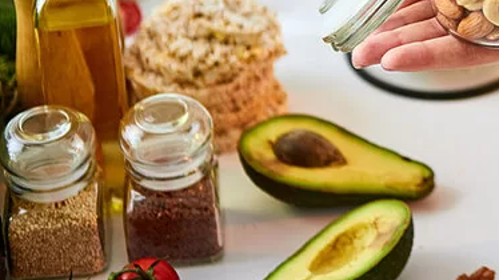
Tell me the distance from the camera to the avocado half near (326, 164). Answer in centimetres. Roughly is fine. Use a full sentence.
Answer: The z-distance from the camera to the avocado half near (326, 164) is 113 cm.
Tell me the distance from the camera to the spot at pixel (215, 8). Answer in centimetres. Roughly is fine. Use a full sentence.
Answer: The z-distance from the camera to the spot at pixel (215, 8) is 117 cm.
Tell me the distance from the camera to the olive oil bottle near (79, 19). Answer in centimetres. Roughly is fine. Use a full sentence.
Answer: The z-distance from the camera to the olive oil bottle near (79, 19) is 106 cm.
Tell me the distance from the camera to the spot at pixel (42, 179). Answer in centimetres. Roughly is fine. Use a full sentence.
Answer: The z-distance from the camera to the spot at pixel (42, 179) is 103 cm.
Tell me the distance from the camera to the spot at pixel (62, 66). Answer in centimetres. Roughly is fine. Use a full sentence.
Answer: The z-distance from the camera to the spot at pixel (62, 66) is 107 cm.
